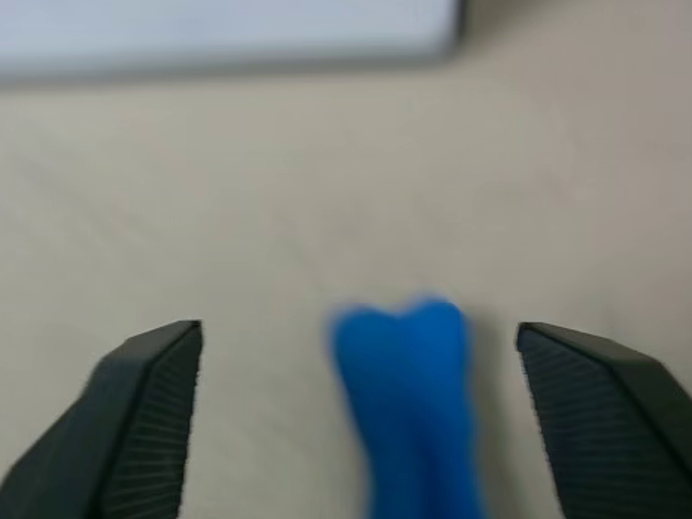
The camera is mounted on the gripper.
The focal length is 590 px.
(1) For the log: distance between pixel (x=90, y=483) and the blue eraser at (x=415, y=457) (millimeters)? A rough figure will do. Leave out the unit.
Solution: 110
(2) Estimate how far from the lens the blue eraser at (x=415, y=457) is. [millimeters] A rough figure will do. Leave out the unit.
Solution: 154
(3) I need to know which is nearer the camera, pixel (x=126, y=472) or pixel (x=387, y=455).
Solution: pixel (x=126, y=472)
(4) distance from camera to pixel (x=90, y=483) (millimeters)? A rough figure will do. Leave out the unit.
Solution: 58
